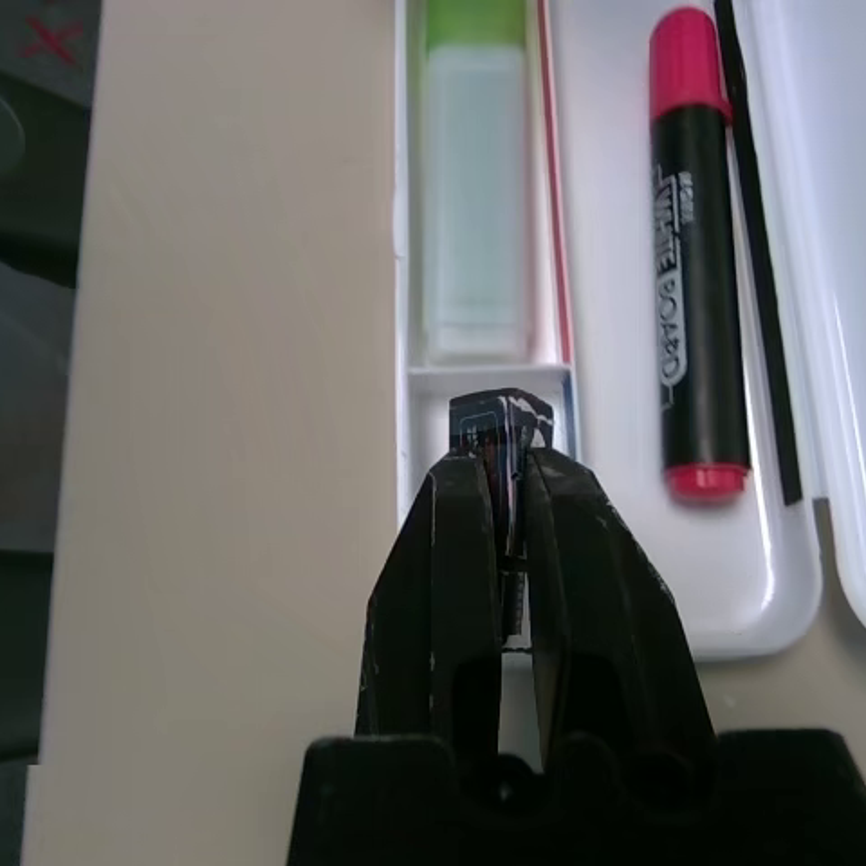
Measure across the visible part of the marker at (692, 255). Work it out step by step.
Real span ~ 1.7 cm
Endpoints: (653, 257), (733, 253)
Span in pixels = sqrt((733 - 653)**2 + (257 - 253)**2) = 80 px
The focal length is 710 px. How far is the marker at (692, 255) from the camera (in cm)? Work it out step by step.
Distance = focal length * real span / span in pixels = 710 * 1.7 / 80 = 15.1 cm
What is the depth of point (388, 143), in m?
0.18
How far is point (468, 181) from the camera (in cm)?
17.6
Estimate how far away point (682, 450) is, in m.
0.15
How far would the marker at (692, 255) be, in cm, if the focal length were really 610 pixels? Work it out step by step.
Distance = focal length * real span / span in pixels = 610 * 1.7 / 80 = 13.0 cm
